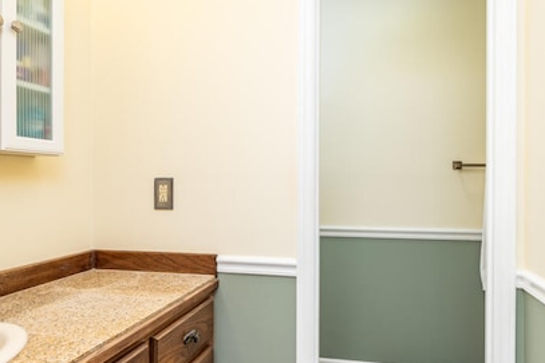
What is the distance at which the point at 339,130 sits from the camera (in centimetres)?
268

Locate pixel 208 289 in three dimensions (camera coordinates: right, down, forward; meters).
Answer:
(-0.23, 0.38, 1.44)

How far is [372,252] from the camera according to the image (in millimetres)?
2638

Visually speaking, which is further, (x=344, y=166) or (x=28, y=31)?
(x=344, y=166)

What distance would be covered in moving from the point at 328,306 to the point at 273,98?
1.68 metres

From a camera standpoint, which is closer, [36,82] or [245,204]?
[36,82]

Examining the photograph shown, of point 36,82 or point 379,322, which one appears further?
point 379,322

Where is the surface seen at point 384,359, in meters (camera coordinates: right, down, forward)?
(0.70, 1.13, 2.64)

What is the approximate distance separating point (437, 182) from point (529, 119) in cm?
120

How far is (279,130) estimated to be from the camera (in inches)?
59.6

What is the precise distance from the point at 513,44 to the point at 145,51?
1333 millimetres

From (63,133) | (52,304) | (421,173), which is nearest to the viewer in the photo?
(52,304)

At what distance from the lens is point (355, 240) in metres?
2.66

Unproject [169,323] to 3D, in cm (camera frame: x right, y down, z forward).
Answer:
(-30, 40, 115)

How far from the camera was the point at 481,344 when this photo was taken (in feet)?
8.25

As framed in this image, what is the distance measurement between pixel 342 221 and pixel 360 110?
0.73m

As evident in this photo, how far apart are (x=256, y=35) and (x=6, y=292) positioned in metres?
1.20

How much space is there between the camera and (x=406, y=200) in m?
2.60

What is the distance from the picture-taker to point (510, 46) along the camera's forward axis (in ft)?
4.63

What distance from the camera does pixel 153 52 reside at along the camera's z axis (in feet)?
5.26

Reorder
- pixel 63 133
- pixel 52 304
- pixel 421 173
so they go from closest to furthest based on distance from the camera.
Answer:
pixel 52 304 < pixel 63 133 < pixel 421 173

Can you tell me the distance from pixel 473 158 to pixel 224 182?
170 centimetres

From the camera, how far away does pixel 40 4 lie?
125cm
